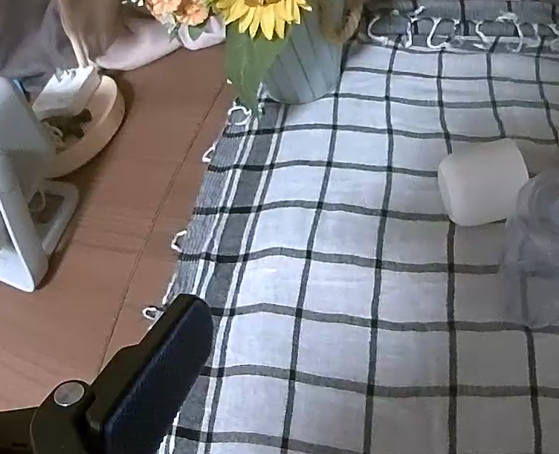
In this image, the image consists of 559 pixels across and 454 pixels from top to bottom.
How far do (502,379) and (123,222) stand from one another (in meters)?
0.399

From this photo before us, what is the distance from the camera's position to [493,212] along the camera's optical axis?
1.120 feet

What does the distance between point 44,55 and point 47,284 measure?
0.475 metres

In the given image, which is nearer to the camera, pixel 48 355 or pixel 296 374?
pixel 296 374

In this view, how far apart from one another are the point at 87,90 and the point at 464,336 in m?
0.554

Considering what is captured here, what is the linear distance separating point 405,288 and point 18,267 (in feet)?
1.305

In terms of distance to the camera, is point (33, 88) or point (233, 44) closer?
point (233, 44)

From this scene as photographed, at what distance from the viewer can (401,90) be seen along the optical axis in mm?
495

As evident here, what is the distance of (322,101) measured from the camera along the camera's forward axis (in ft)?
1.685

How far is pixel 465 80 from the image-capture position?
1.576 feet

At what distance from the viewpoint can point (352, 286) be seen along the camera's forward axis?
0.372 meters

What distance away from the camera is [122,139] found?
0.573 metres

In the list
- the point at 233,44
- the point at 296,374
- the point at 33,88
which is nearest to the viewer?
the point at 296,374

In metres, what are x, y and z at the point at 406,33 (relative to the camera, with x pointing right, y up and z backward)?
(0.157, 0.251, -0.535)

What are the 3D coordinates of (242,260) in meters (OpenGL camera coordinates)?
(-0.034, -0.030, -0.411)

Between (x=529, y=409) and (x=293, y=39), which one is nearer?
(x=529, y=409)

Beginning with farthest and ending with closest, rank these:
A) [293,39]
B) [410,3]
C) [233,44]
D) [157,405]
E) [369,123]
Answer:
1. [410,3]
2. [369,123]
3. [293,39]
4. [233,44]
5. [157,405]

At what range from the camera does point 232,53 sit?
0.411 m

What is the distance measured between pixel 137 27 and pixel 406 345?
624mm

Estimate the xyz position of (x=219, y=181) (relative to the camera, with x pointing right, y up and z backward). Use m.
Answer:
(-0.063, 0.046, -0.476)

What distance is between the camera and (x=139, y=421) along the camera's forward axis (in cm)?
8.4

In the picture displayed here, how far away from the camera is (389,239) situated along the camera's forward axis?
386 millimetres

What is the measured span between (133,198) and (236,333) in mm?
217
